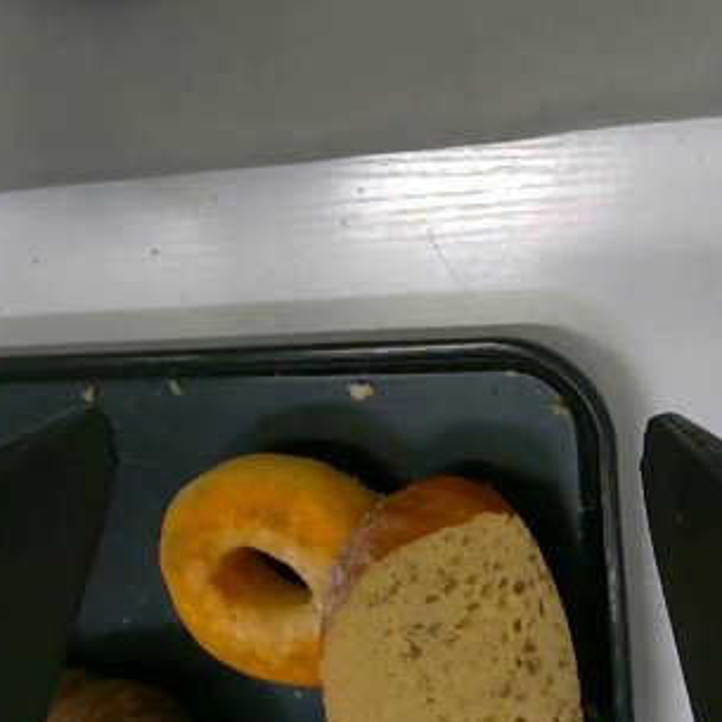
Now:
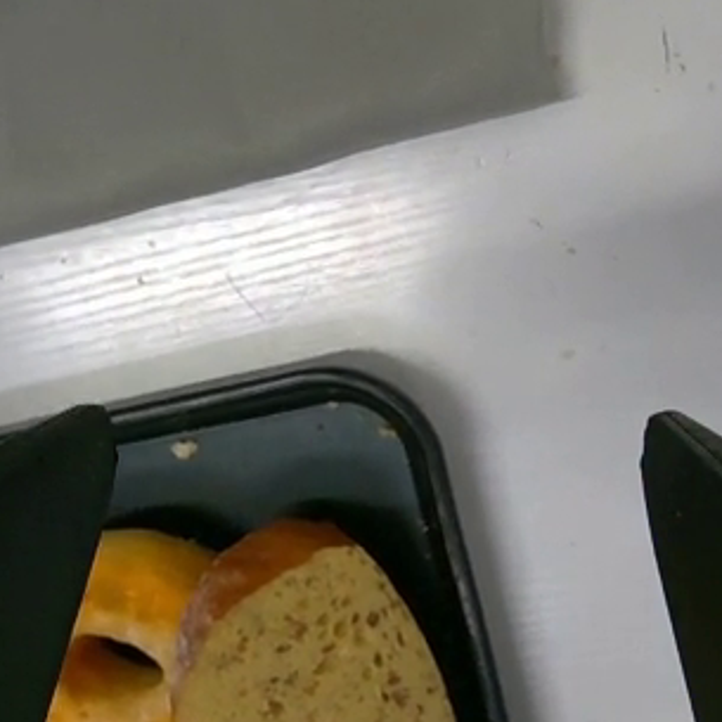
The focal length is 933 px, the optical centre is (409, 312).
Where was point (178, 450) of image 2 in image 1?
[355, 391]
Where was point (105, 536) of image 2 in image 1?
[274, 460]
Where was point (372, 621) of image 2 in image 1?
[518, 589]
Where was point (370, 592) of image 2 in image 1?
[521, 562]
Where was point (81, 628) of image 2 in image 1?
[240, 541]
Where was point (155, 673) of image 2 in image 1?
[303, 593]
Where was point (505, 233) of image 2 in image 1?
[716, 234]
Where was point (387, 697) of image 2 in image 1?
[520, 662]
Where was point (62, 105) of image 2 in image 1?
[297, 45]
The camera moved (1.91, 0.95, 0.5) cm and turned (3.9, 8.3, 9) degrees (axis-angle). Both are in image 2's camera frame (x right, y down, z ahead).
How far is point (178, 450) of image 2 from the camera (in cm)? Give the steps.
In image 1: (355, 391)
Lens distortion: small
Without the rotation = (355, 391) rotated by (-3.9, -8.3, -9) degrees = (235, 476)
Shift in x = 235 - 178 = 57 px
Pixels from centre = 235 - 409 = -174 px
Depth = (focal length * move right - pixels from centre * move ahead) / shift = (933 * 1.91 - (-174) * 0.5) / 57 = (1782.03 - (-87)) / 57 = 1869.03 / 57 = 32.8 cm
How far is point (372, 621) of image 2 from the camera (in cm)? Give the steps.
In image 1: (518, 589)
Lens distortion: small
Without the rotation = (518, 589) rotated by (-3.9, -8.3, -9) degrees = (431, 646)
Shift in x = 431 - 372 = 59 px
Pixels from centre = 431 - 409 = 22 px
Depth = (focal length * move right - pixels from centre * move ahead) / shift = (933 * 1.91 - 22 * 0.5) / 59 = (1782.03 - 11) / 59 = 1771.03 / 59 = 30.0 cm
